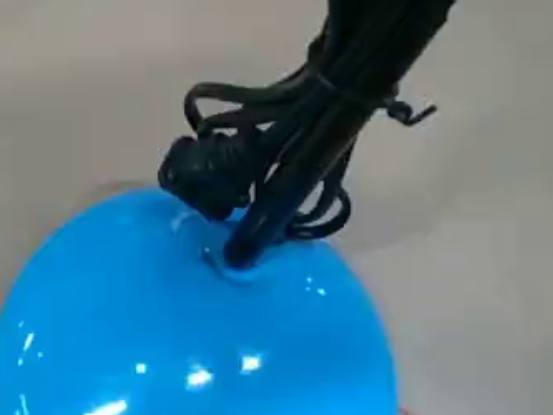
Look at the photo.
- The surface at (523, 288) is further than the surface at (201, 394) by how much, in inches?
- approximately 3.1 inches
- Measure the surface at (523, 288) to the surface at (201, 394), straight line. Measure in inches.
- approximately 6.1 inches
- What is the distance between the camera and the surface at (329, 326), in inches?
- approximately 9.2 inches
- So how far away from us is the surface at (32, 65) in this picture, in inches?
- approximately 10.0 inches
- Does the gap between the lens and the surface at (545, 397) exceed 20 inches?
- no
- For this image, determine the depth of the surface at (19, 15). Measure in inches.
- approximately 10.4 inches
